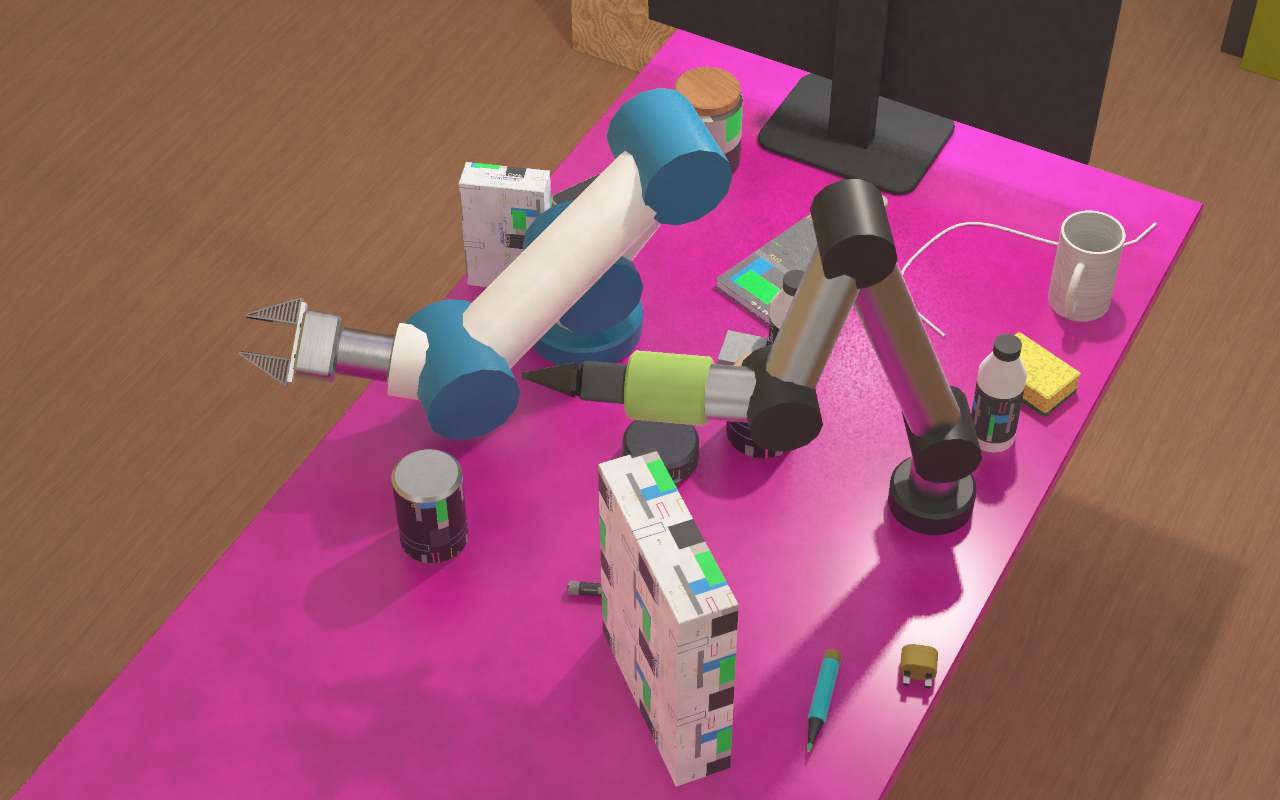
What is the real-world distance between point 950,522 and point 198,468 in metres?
1.433

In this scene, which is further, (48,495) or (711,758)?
(48,495)

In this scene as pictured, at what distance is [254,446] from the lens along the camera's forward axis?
328.8 centimetres

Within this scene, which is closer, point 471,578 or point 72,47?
point 471,578

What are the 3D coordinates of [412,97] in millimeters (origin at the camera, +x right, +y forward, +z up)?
(-420, 3862, 558)

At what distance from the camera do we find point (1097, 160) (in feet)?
12.260

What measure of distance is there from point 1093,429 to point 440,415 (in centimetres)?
141.1

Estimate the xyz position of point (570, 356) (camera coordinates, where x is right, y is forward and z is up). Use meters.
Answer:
(-0.080, 2.419, 0.050)

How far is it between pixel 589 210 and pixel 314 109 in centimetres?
167.9

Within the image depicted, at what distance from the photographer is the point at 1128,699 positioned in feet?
9.716

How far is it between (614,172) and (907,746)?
0.697 metres

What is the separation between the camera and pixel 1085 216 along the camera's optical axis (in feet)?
8.061

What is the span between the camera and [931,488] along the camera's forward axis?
7.344ft

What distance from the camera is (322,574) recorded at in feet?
7.337

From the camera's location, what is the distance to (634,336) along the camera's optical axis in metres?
2.441

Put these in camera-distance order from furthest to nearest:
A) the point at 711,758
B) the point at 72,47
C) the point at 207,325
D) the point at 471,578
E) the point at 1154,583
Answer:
the point at 72,47
the point at 207,325
the point at 1154,583
the point at 471,578
the point at 711,758

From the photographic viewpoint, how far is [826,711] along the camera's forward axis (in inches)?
82.71
